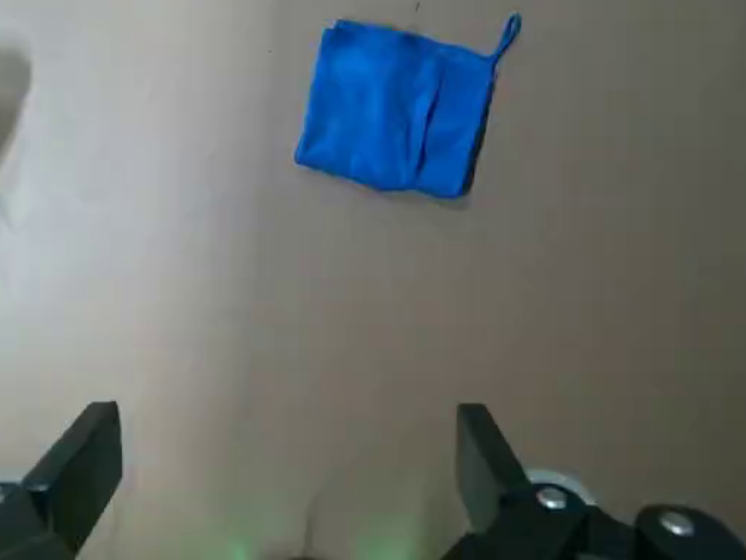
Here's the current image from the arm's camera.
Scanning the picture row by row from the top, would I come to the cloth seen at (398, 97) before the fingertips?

yes

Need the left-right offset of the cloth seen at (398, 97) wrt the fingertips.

79 mm to the right

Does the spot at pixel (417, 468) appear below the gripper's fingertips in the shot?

yes

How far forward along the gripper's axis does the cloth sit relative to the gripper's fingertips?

about 408 mm

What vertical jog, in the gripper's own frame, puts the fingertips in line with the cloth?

116 mm up

